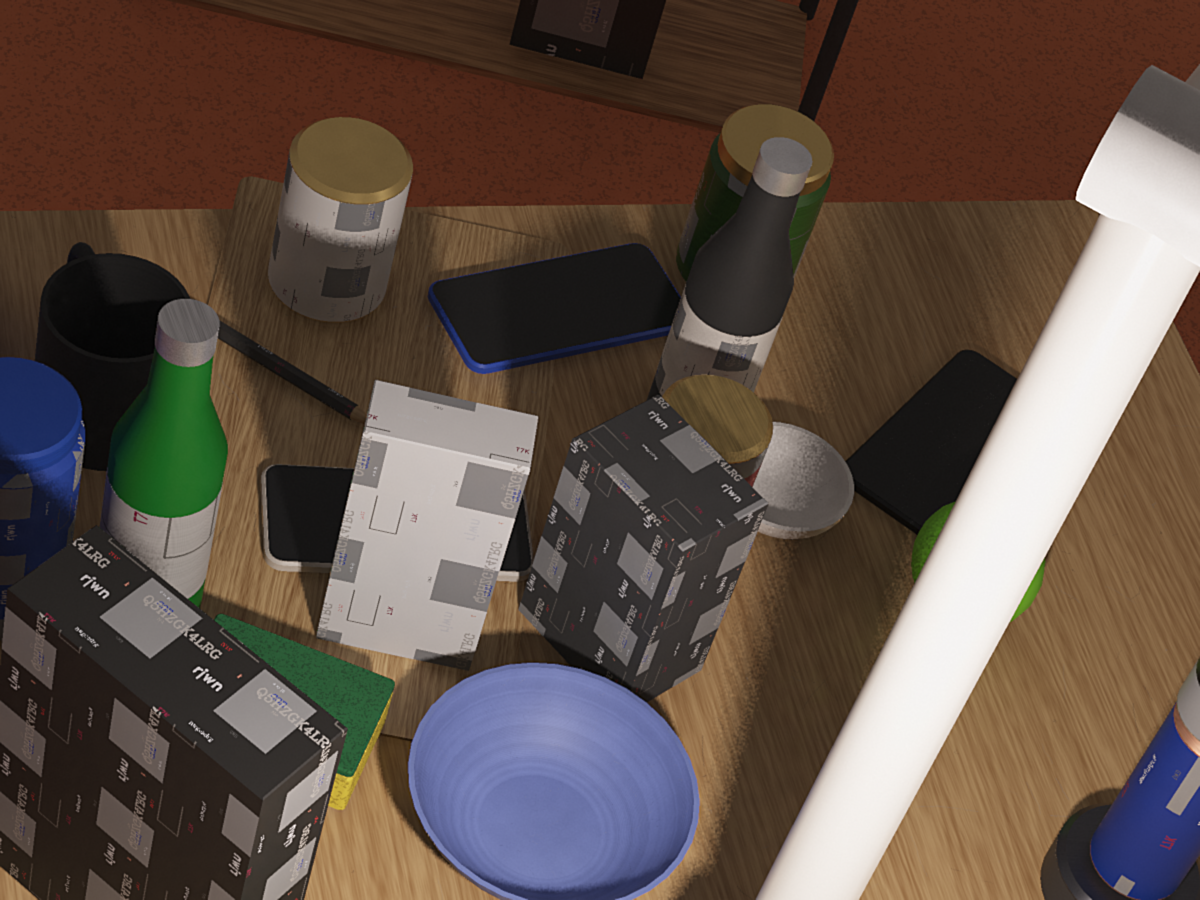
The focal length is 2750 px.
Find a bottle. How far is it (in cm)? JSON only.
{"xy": [740, 279], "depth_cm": 157.3}
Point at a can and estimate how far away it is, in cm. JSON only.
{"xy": [339, 219], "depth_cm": 162.1}
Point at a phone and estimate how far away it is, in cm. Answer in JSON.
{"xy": [556, 307], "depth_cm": 173.1}
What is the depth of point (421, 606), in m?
1.499
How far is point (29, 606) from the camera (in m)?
1.235
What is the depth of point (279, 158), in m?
2.950
